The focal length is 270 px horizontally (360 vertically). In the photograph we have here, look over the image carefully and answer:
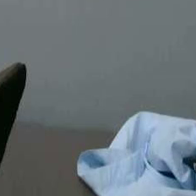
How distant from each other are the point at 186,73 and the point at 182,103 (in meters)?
0.07

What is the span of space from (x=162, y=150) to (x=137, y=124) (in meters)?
0.12

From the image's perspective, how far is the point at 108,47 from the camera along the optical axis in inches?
30.28

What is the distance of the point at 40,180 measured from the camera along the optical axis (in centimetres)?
59.6

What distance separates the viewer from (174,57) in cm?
76.5

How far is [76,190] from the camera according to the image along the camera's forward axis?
1.889 feet

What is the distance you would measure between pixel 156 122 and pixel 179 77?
0.20m

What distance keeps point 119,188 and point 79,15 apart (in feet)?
1.23

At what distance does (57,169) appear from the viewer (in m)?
0.63

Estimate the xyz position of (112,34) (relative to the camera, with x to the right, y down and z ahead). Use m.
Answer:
(0.041, -0.131, 0.758)

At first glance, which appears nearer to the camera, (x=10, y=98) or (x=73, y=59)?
(x=10, y=98)

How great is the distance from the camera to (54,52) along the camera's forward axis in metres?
0.78

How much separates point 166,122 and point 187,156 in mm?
107

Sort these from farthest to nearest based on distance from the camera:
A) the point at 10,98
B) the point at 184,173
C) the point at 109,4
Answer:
the point at 109,4 → the point at 184,173 → the point at 10,98

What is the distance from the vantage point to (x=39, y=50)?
2.573 ft

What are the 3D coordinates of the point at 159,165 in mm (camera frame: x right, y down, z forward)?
(119, 97, 536)

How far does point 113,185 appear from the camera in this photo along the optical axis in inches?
21.43

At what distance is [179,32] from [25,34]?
1.399ft

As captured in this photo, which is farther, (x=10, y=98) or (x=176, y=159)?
(x=176, y=159)

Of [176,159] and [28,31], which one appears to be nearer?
[176,159]

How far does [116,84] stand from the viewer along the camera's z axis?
79.6 cm

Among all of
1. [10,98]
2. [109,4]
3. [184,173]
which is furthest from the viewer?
[109,4]

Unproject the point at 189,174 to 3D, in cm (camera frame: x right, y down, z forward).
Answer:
(16.7, 10.4, 50.3)
